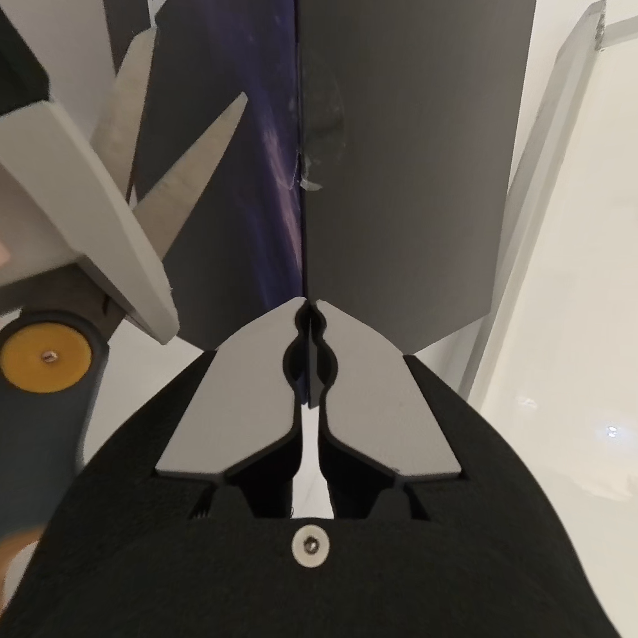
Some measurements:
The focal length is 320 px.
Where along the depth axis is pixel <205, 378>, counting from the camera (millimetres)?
84 millimeters
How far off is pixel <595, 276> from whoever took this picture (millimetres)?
430 millimeters
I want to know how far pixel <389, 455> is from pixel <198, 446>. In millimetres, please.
41 millimeters
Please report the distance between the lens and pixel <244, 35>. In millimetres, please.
137 millimeters
